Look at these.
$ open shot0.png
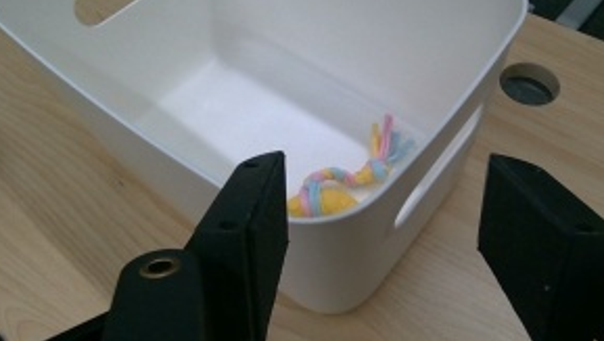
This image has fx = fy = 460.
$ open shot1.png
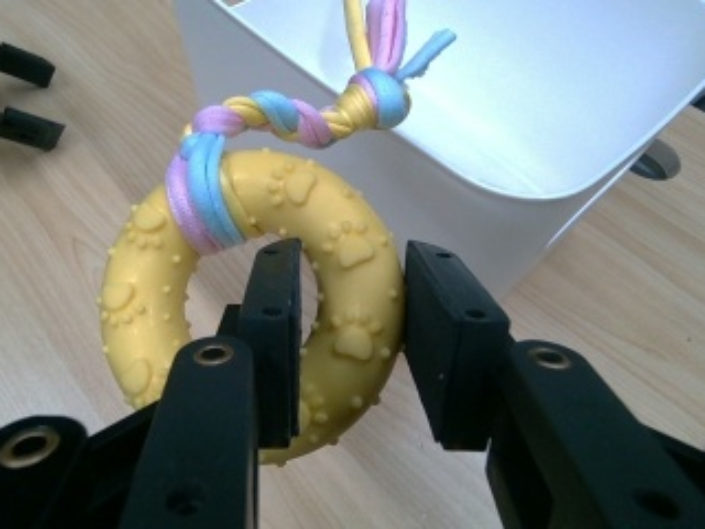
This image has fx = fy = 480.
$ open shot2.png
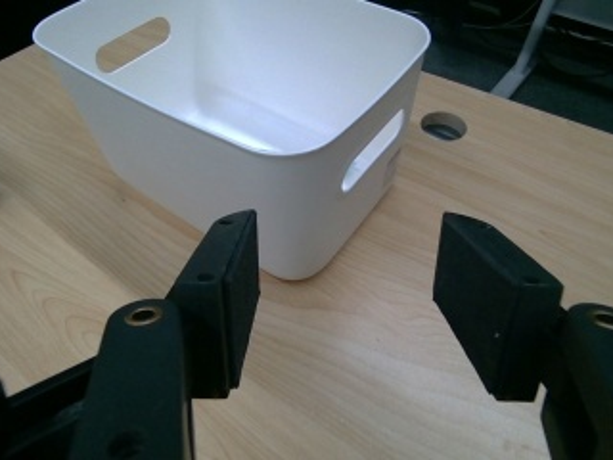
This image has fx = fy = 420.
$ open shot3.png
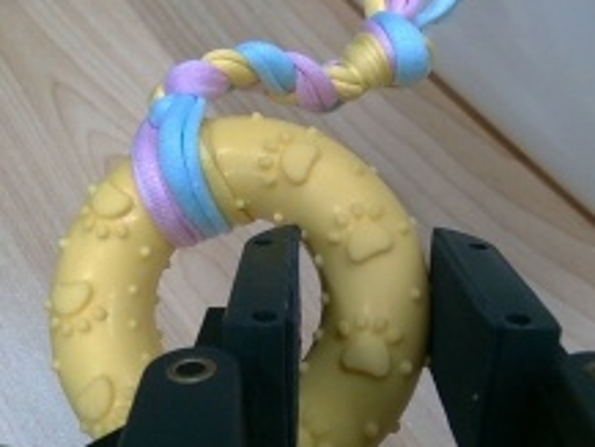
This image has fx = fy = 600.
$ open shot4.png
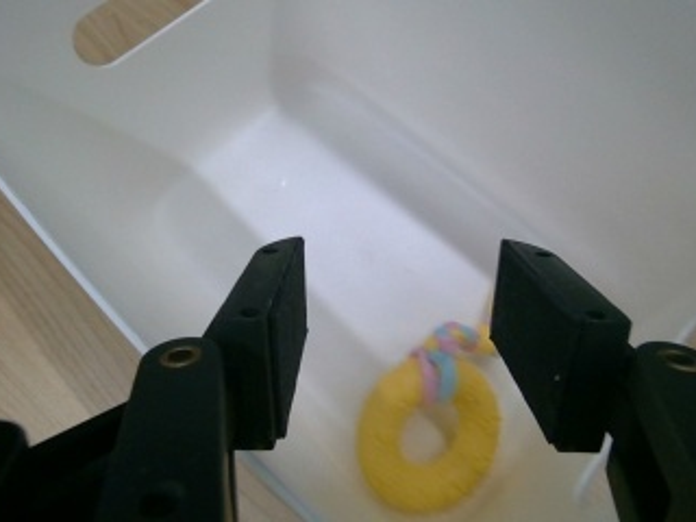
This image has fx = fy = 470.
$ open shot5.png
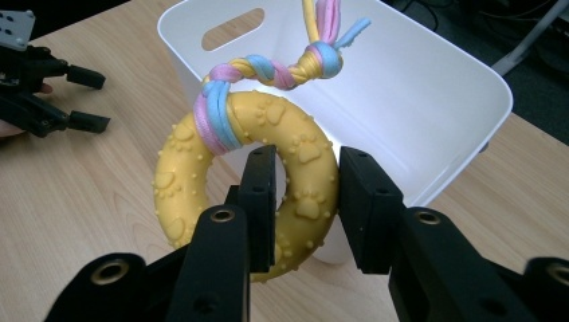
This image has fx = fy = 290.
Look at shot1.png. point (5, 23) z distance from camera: 42.7 centimeters.
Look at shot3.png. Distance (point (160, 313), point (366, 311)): 12.3 centimeters.
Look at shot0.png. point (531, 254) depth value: 7.9 centimeters.
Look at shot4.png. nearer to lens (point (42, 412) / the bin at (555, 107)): The bin at (555, 107).
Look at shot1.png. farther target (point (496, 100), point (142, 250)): Point (496, 100).
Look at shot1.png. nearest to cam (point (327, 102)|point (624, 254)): Point (327, 102).
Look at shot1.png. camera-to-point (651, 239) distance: 35.1 centimeters.
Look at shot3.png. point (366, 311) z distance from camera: 9.4 centimeters.
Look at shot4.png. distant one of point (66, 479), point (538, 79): Point (538, 79).
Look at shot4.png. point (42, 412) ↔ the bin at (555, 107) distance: 28.9 centimeters.
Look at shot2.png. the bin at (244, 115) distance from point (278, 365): 27.6 centimeters.
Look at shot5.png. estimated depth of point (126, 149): 35.2 centimeters.
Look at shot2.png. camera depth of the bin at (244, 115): 45.6 centimeters.
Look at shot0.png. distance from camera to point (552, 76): 36.6 centimeters.
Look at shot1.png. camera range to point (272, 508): 24.0 centimeters.
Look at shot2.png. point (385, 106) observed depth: 25.6 centimeters.
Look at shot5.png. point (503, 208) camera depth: 32.5 centimeters.
